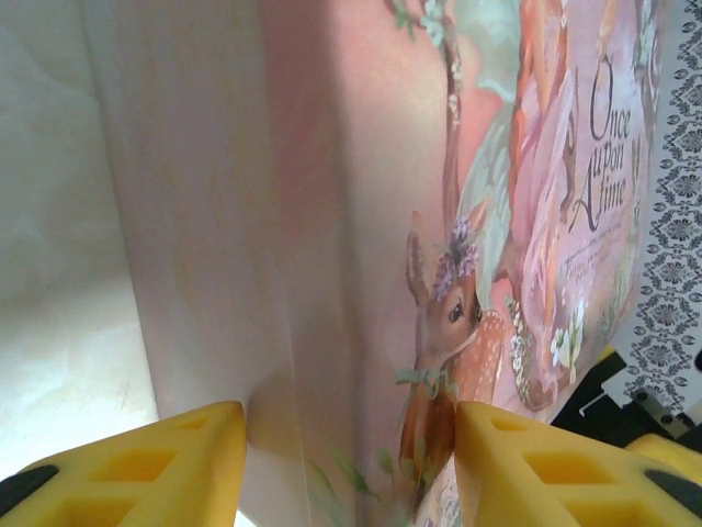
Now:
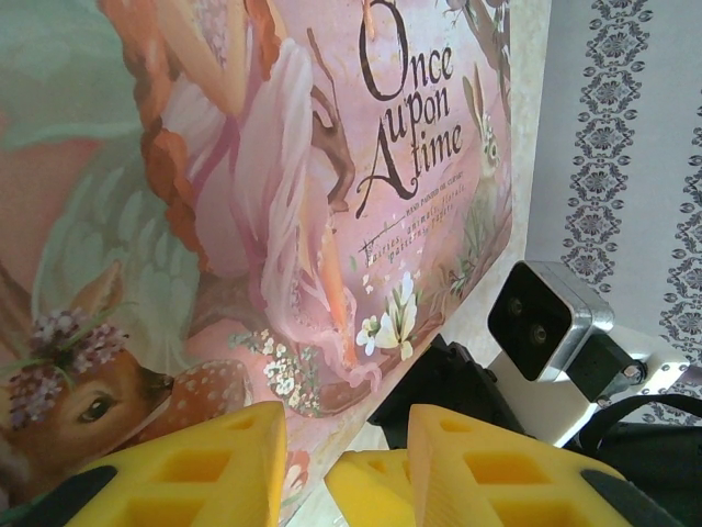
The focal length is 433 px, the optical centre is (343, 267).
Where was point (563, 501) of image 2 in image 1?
on the gripper
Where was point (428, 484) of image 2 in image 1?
on the gripper
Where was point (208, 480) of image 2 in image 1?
on the gripper
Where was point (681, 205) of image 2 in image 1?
out of view
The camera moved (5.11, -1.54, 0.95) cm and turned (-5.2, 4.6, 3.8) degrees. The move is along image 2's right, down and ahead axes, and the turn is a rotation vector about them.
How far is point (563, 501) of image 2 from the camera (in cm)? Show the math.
Match in image 1: it moves with the camera, so can't triangulate
Estimated depth ≈ 5.8 cm
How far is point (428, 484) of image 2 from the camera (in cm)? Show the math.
Match in image 1: it moves with the camera, so can't triangulate
Estimated depth ≈ 7.6 cm
